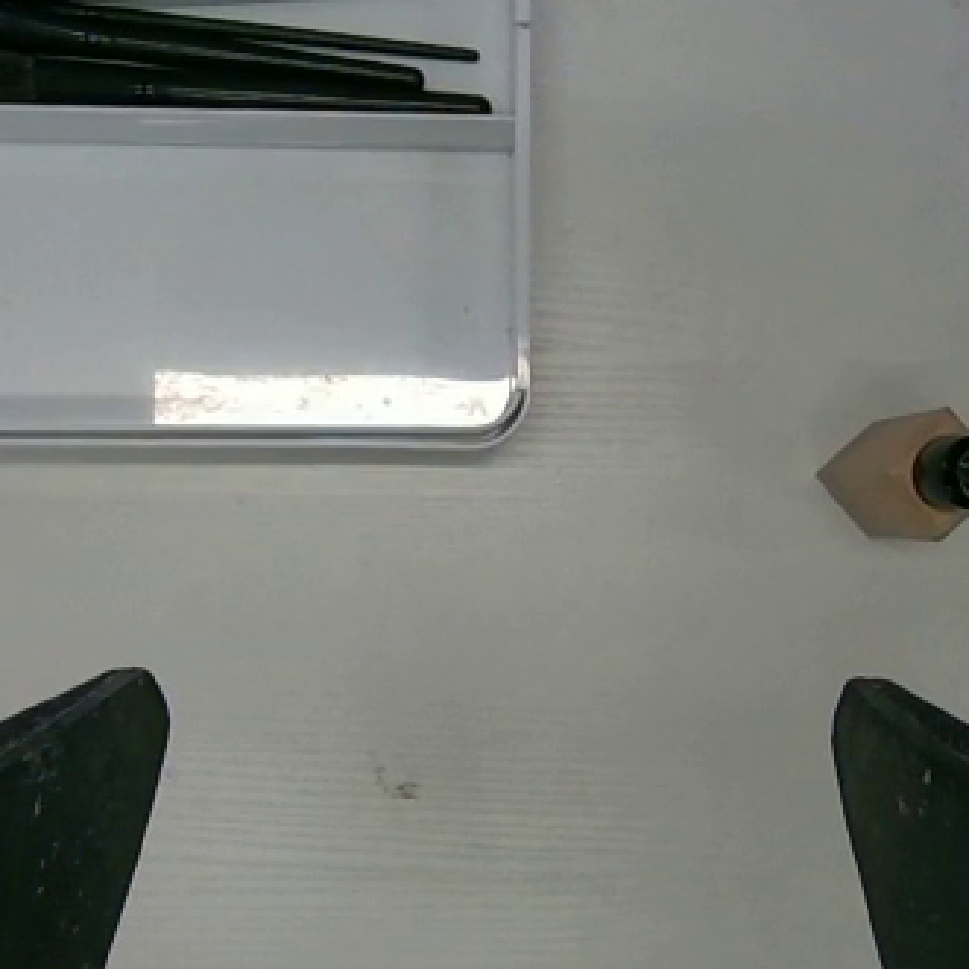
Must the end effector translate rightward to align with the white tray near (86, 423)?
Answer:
No
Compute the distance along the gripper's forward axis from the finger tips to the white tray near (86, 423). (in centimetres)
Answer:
20.6
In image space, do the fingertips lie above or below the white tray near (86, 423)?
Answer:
Below
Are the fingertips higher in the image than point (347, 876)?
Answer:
Yes
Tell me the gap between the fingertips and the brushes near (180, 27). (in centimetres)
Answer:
32.9
